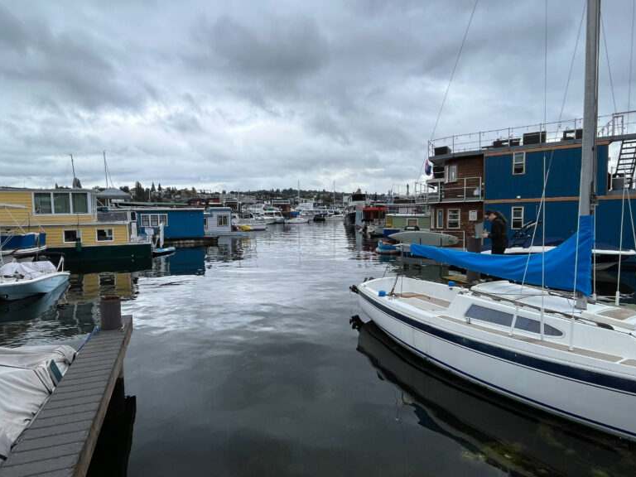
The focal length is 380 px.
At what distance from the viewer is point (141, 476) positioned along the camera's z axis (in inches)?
197

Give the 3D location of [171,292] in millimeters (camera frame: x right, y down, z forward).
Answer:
(-6441, 2371, 15986)

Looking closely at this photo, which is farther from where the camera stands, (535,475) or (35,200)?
(35,200)

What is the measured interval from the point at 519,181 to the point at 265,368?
23.2 metres

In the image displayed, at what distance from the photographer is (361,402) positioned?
7285 mm

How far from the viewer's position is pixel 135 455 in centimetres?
543

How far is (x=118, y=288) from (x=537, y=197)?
24.7 meters

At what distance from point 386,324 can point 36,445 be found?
803cm

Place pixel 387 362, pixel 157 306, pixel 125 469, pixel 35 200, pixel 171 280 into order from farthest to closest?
pixel 35 200 > pixel 171 280 > pixel 157 306 > pixel 387 362 > pixel 125 469

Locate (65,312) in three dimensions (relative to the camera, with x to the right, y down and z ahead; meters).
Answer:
(-8.96, 2.64, 12.61)

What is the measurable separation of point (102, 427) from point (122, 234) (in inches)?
903

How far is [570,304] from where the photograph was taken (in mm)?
8285

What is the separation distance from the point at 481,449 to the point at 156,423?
5.22 m

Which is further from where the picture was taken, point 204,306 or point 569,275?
point 204,306

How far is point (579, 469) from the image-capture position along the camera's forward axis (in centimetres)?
577

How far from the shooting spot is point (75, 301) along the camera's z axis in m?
14.4

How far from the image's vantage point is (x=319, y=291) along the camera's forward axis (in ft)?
54.2

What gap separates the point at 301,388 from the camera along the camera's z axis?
25.2 feet

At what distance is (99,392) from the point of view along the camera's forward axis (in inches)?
206

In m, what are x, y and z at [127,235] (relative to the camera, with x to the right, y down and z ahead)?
(-13.90, -0.20, 26.40)

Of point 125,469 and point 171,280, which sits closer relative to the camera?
point 125,469

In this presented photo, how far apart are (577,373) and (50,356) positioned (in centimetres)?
864

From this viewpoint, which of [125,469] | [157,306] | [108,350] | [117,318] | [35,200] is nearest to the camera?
[125,469]
